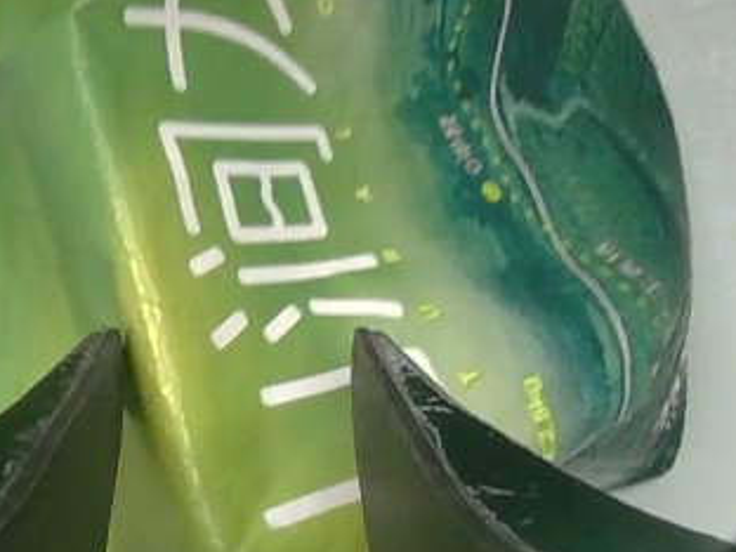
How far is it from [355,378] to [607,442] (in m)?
0.09

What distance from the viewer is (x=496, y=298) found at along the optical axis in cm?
19.6

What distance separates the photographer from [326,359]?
0.17 meters

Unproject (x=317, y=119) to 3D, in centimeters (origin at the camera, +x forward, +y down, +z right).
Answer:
(18.8, -3.2, -1.1)

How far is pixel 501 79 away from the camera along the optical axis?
219 mm

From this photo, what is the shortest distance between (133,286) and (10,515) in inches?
3.03

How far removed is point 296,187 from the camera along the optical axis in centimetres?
18.0

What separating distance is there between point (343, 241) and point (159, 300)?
43 mm

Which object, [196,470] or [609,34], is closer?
[196,470]

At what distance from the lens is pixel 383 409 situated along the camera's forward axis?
125 mm

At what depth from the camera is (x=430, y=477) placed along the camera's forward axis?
95mm

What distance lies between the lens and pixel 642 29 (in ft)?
1.03

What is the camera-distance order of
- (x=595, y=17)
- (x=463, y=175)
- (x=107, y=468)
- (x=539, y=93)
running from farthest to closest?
(x=595, y=17) > (x=539, y=93) > (x=463, y=175) > (x=107, y=468)

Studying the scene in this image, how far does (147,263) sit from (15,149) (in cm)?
4.4

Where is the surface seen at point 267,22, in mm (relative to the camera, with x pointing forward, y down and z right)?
(185, -52, -21)

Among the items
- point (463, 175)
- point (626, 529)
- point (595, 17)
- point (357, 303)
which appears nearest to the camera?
point (626, 529)

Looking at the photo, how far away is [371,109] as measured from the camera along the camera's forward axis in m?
0.20

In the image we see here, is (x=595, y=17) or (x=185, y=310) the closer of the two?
(x=185, y=310)

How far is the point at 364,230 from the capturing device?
185 millimetres

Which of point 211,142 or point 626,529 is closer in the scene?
point 626,529

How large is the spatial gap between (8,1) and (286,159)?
64 millimetres

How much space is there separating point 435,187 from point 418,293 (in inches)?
1.02

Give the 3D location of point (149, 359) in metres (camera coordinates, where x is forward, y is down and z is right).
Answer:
(0.150, 0.014, -0.036)
